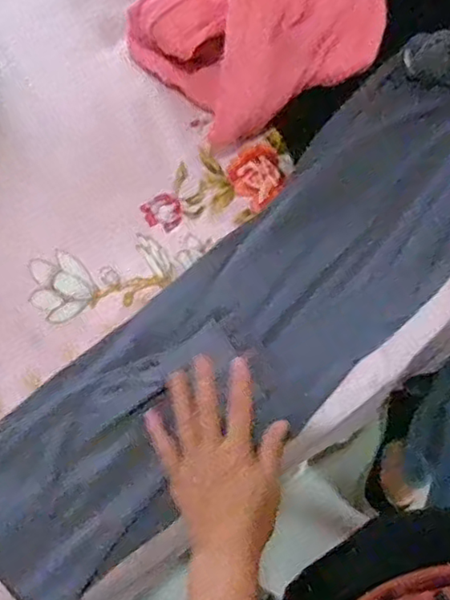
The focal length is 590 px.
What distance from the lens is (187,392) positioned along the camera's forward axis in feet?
1.78

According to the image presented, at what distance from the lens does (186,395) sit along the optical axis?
54.4 cm

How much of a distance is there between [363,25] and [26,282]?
1.430 feet

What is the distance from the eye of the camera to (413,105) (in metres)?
0.65

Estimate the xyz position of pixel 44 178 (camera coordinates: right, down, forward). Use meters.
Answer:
(-0.199, -0.129, 0.664)

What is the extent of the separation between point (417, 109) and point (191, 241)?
271 mm

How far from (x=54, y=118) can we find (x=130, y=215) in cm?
14.6

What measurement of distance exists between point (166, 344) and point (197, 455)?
126 millimetres

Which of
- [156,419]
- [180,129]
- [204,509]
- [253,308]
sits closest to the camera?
[204,509]

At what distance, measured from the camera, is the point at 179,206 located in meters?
0.65

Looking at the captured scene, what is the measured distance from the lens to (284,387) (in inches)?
23.07

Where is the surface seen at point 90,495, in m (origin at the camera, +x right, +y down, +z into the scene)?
(-0.132, 0.192, 0.552)

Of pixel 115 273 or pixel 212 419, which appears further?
pixel 115 273

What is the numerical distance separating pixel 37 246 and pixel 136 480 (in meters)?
0.27

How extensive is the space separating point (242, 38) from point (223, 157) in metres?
0.12

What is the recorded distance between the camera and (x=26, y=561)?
0.53m

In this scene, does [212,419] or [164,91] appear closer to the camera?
[212,419]

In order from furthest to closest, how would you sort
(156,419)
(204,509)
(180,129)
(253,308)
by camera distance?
(180,129) > (253,308) > (156,419) > (204,509)

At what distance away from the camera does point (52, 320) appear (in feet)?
2.01

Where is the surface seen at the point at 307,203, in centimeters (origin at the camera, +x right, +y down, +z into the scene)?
(8.6, -9.8, 64.5)

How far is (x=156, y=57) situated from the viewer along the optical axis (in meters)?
0.68

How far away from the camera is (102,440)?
564 mm

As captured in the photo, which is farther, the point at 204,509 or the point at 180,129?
the point at 180,129
